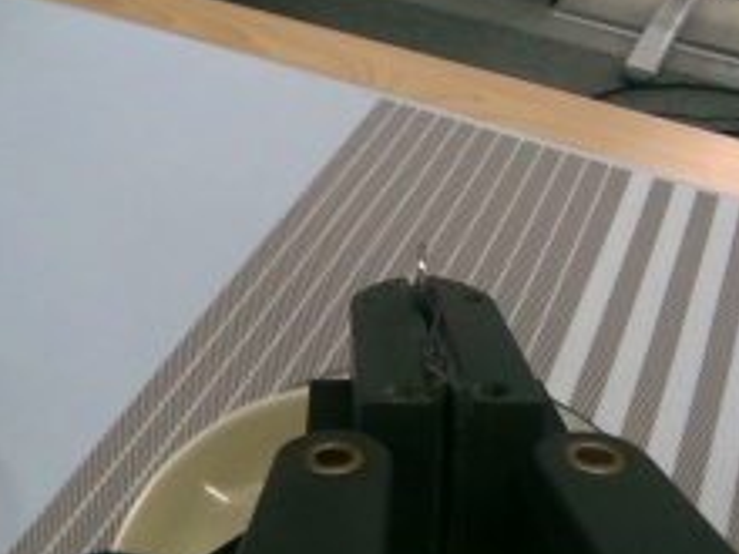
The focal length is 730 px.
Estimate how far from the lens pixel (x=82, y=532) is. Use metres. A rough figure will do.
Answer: roughly 0.27 metres
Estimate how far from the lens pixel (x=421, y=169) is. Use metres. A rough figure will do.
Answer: roughly 0.40 metres
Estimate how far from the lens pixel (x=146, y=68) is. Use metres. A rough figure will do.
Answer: roughly 0.47 metres
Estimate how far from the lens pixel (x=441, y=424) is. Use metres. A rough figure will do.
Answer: roughly 0.08 metres
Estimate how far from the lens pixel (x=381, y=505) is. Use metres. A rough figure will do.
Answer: roughly 0.06 metres
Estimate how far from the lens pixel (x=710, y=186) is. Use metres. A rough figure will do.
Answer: roughly 0.42 metres
